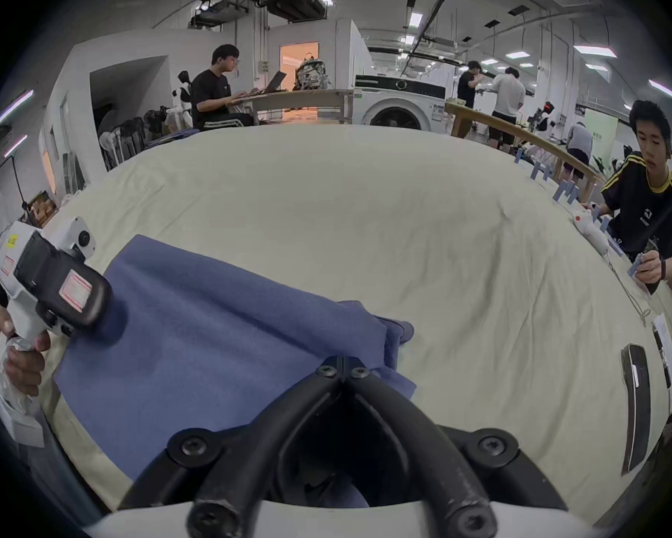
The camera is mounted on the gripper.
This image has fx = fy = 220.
Now find how far pixel x=507, y=395 is from pixel x=314, y=96. (in cm) Just the number. 173.7
What's the depth of pixel x=277, y=318 in this frame? (in cm) Just the number. 13.6
Quick check: how far is pixel x=266, y=235 from pixel x=396, y=267? (in cm) Just the number. 13.1
